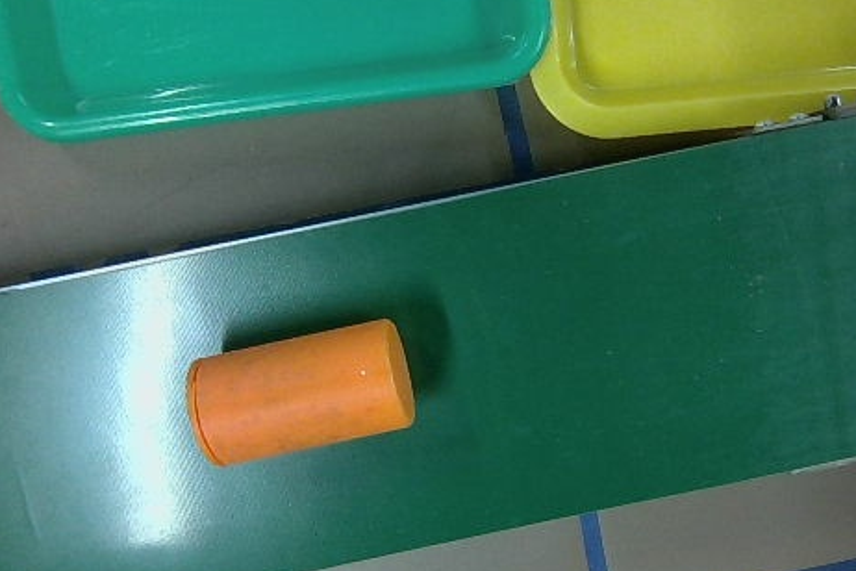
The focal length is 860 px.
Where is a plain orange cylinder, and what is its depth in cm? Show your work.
Location: (327, 388)
Edges: (192, 416), (406, 370)
Size in the image = √((406 - 192)² + (416 - 370)²) = 219 px
True size ≈ 8.5 cm
Distance = focal length × true size / size in the image = 860 × 8.5 / 219 = 33.4 cm
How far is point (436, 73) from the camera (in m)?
0.386
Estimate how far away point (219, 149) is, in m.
0.417
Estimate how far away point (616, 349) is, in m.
0.374
